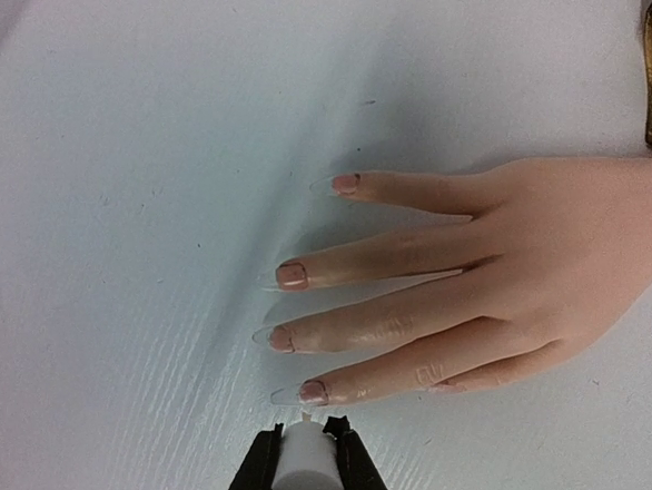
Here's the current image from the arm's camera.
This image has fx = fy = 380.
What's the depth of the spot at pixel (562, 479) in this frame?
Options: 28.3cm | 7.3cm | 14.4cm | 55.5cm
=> 14.4cm
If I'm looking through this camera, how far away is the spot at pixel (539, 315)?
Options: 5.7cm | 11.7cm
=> 11.7cm
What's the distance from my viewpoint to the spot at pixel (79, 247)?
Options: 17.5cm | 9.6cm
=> 17.5cm
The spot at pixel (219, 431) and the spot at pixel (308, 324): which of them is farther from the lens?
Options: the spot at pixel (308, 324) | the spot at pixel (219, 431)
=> the spot at pixel (219, 431)
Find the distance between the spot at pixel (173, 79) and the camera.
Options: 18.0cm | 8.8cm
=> 18.0cm
